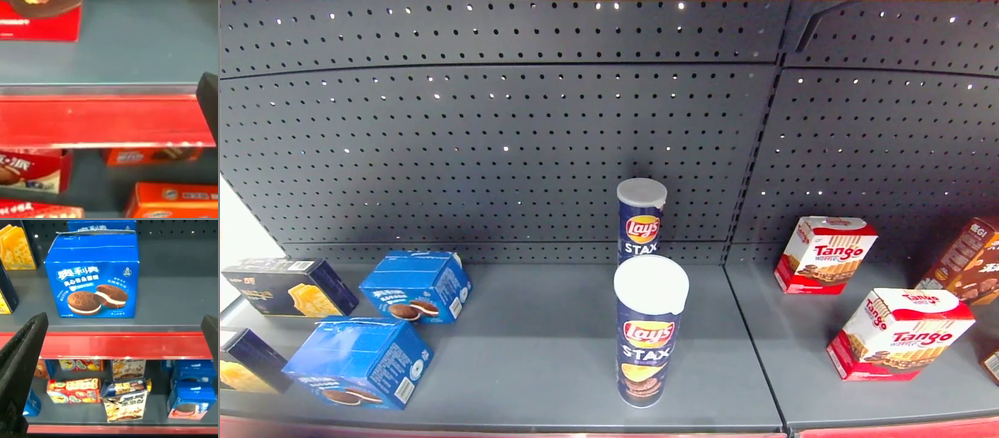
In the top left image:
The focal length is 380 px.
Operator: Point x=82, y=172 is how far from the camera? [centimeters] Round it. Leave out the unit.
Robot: 72
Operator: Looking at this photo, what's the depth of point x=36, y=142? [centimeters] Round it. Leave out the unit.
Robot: 31
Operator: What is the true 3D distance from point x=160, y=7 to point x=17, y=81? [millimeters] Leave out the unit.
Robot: 167
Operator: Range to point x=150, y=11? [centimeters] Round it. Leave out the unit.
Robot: 37
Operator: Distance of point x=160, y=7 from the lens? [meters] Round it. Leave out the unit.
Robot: 0.38
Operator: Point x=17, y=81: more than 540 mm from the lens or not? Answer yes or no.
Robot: no
